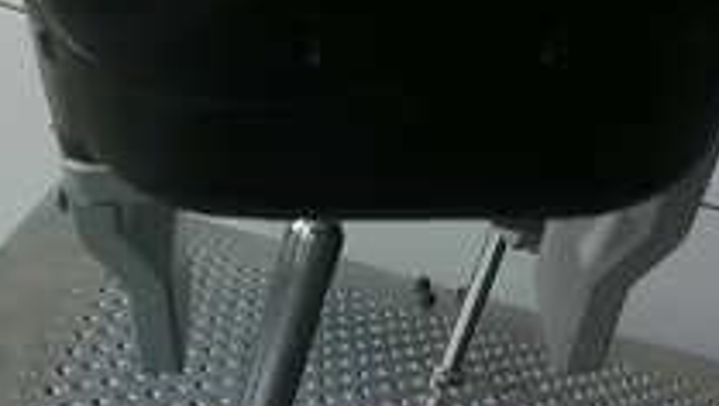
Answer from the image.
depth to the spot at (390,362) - 55.9 centimeters
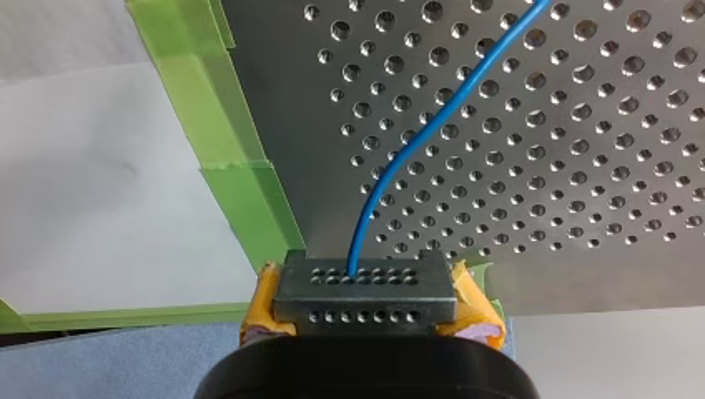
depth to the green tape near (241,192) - 29.6 centimeters
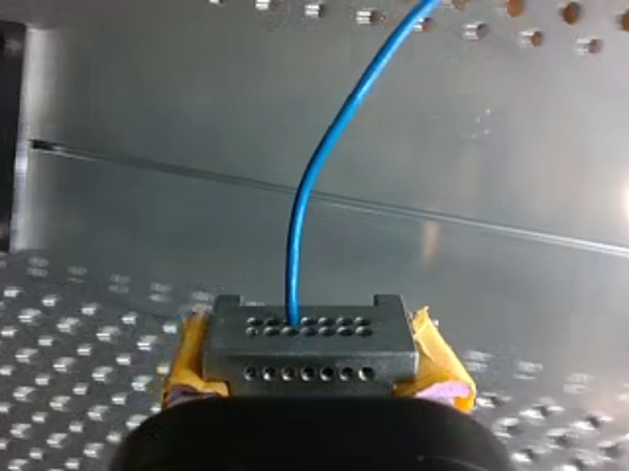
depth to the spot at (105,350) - 27.0 centimeters
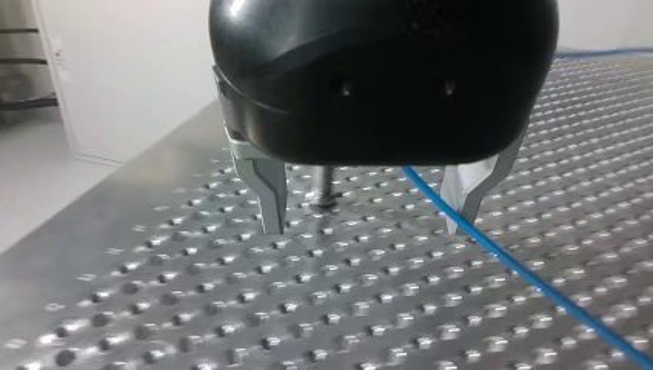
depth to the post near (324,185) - 27.2 centimeters
